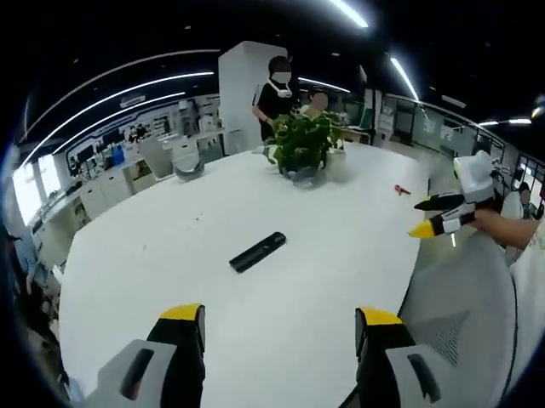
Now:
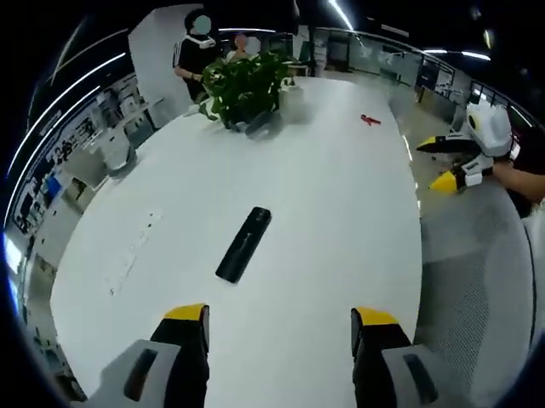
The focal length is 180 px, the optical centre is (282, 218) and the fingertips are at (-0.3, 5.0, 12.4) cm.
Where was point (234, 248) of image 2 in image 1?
[250, 251]
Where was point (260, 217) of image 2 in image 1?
[277, 239]
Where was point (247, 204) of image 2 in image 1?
[273, 228]
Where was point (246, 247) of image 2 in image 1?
[260, 254]
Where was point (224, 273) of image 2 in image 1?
[235, 263]
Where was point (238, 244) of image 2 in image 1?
[254, 250]
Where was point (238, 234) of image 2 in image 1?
[257, 244]
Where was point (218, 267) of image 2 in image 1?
[233, 258]
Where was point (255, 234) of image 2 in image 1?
[270, 247]
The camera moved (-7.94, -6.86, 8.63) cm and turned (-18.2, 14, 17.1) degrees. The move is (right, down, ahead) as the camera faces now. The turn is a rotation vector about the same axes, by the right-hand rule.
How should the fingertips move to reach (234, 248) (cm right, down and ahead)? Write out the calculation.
Same point in image 1: (250, 251)
Lens distortion: small
Corrected for the turn = (250, 251) rotated by (18.2, -14, -17.1) degrees = (206, 209)
Parallax in y = 209 - 248 = -39 px
Pixels from centre = 209 - 218 = -9 px
Depth = (focal length * move down - pixels from centre * move ahead) / parallax = (180 * (-6.86) - (-9) * 8.63) / (-39) = (-1234.8 - (-77.67)) / (-39) = -1157.13 / (-39) = 29.7 cm
Right of the camera: about -8.1 cm
Down from the camera: about 5.1 cm
From the fingertips = (right, down, depth) - fingertips = (-8.1, 5.1, 29.7) - (-0.3, 5.0, 12.4) = (-7.8, 0.1, 17.3) cm
Is that point where the fingertips would close? no
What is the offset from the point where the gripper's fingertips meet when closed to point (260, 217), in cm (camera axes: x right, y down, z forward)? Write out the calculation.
Same point in image 1: (277, 239)
Lens distortion: small
Corrected for the turn = (277, 239) rotated by (18.2, -14, -17.1) degrees = (230, 189)
Parallax in x = 230 - 260 = -30 px
Pixels from centre = 230 - 282 = -52 px
Depth = (focal length * move right - pixels from centre * move ahead) / parallax = (180 * (-7.94) - (-52) * 8.63) / (-30) = (-1429.2 - (-448.76)) / (-30) = -980.44 / (-30) = 32.7 cm
Right of the camera = (x - centre x) * depth / focal length = (260 - 282) * 32.7 / 180 = -4.0 cm
Down from the camera = (y - centre y) * depth / focal length = (217 - 218) * 32.7 / 180 = -0.2 cm
From the fingertips = (right, down, depth) - fingertips = (-4.0, -0.2, 32.7) - (-0.3, 5.0, 12.4) = (-3.7, -5.2, 20.3) cm
Is that point where the fingertips would close? no
